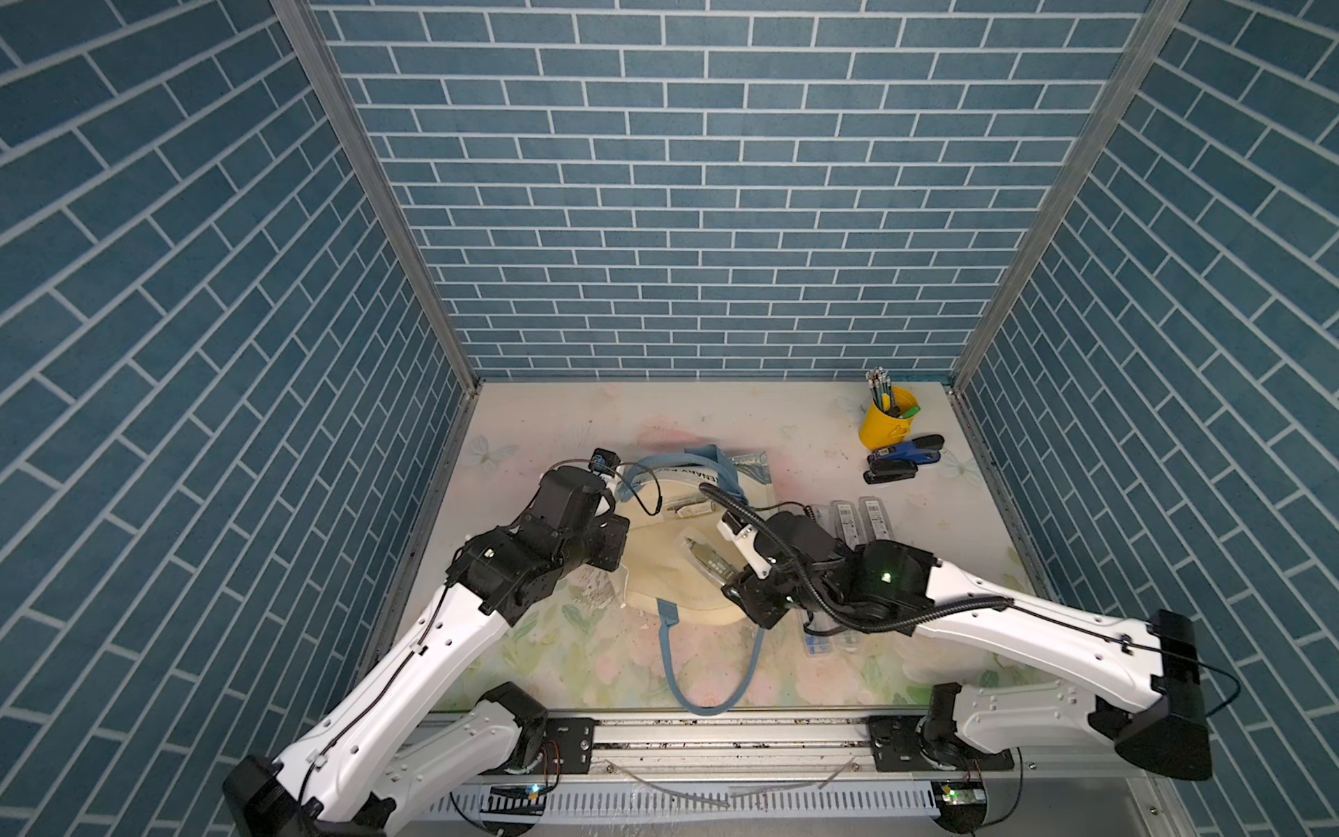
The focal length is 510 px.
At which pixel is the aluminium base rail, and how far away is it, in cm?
(676, 774), 73.7 cm
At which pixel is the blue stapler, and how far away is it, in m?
(926, 448), 1.072 m
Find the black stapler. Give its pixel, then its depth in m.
(881, 470), 1.048 m
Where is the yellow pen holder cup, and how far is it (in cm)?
(879, 430), 104.6 cm
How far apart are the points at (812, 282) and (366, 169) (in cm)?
83.7
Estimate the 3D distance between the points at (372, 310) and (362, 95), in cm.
33.4
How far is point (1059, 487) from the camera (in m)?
0.949
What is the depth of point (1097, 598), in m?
0.855
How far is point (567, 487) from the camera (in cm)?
52.9
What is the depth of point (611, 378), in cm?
130.0
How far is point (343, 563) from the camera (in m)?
0.827
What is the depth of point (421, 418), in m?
1.072
